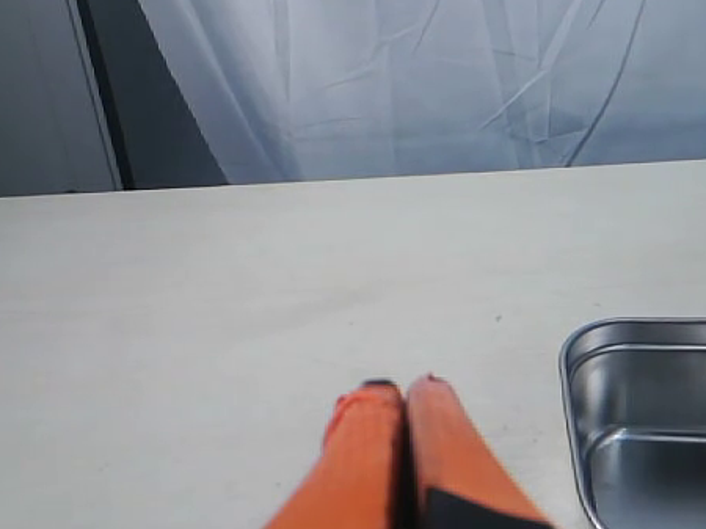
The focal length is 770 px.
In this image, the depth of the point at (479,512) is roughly 8.0 centimetres.
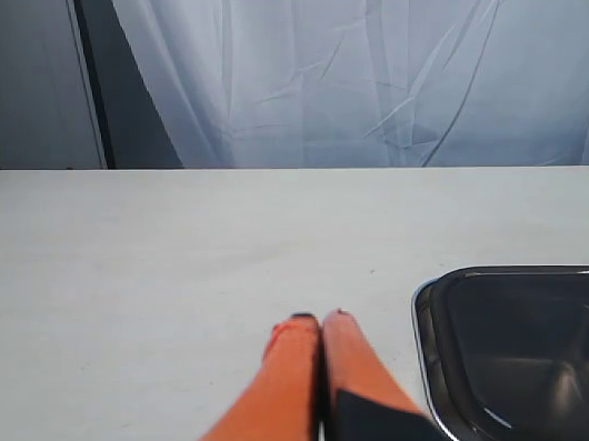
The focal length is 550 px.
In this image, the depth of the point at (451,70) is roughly 72.7 centimetres.
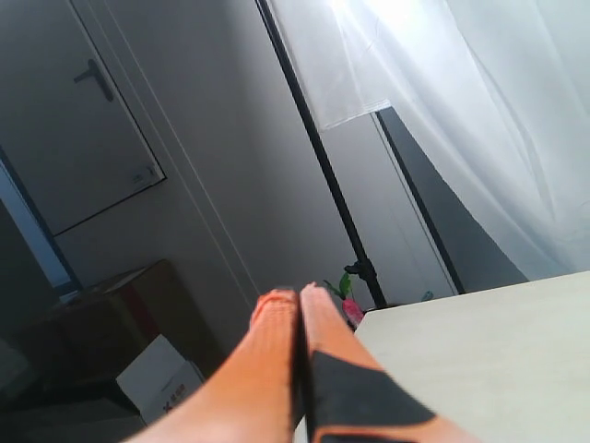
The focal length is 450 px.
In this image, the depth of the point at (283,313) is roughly 9.9 centimetres.
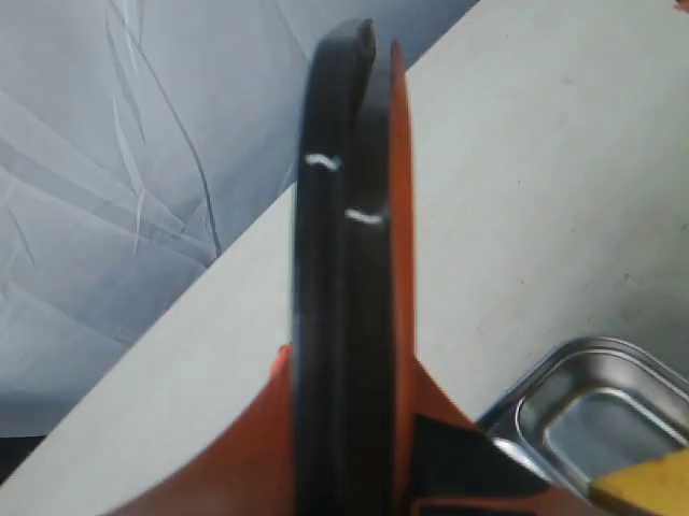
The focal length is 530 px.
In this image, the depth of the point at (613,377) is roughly 34.7 centimetres.
